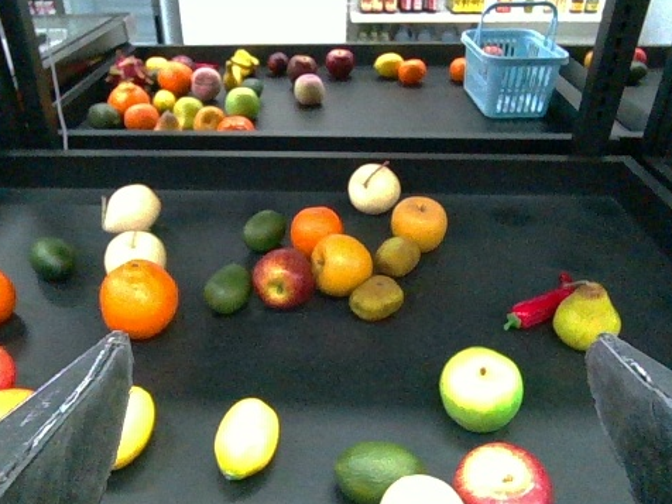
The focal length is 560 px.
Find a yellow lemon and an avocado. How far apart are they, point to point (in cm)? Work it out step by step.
Yellow lemon: pixel (249, 438), depth ≈ 52.9 cm
Avocado: pixel (376, 470), depth ≈ 49.9 cm
Gap across the image ≈ 11.8 cm
Depth gap = 52.9 − 49.9 = 3.0 cm
Straight-line distance = √(gap across the image² + depth gap²) = √(11.8² + 3.0²) = 12.2 cm
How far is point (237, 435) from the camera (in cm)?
53.0
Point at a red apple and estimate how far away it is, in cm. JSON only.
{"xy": [503, 492], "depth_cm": 45.7}
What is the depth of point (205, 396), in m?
0.629
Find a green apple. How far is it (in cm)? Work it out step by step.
Position in the image: (482, 386)
Opposite edges: (441, 370), (518, 409)
Size in pixels = √((518 − 441)² + (409 − 370)²) = 86 px
Real size ≈ 8.3 cm
Depth = focal length × real size ÷ size in pixels = 560 × 8.3 ÷ 86 = 54.0 cm
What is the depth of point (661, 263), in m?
0.843
